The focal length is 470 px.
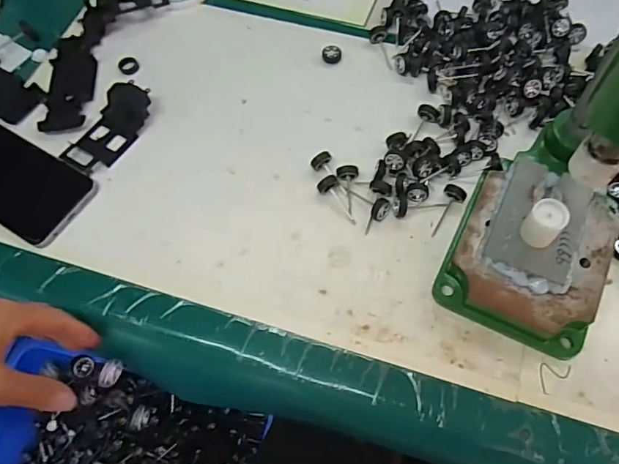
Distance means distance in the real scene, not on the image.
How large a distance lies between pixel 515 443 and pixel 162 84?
449 millimetres

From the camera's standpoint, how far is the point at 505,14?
474 mm

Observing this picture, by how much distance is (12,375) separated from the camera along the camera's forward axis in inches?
12.25

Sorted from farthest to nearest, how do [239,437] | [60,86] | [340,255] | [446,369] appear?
[239,437] → [60,86] → [340,255] → [446,369]

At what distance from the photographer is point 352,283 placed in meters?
0.38

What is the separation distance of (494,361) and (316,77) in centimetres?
31.7

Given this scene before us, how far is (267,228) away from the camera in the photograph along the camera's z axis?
1.356 feet

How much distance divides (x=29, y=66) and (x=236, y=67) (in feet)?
0.70

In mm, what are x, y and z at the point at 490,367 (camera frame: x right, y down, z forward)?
(137, 102, 342)

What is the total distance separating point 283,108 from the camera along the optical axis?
465 millimetres

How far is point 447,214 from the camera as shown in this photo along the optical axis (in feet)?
1.31

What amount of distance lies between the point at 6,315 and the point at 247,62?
320mm

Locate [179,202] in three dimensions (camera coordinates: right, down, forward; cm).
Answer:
(-11.5, -2.7, 43.1)

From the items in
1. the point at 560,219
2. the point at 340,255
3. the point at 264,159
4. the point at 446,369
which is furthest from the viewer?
the point at 264,159

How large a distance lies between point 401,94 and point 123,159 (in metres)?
0.27

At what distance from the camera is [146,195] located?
1.434ft

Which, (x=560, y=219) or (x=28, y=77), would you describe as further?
(x=28, y=77)

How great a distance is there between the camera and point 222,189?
1.415ft

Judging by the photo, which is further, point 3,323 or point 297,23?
point 297,23

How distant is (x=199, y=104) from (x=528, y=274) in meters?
0.34

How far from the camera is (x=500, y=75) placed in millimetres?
420

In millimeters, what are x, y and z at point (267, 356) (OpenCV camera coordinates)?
(-32, 96, 366)

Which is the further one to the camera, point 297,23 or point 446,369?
point 297,23
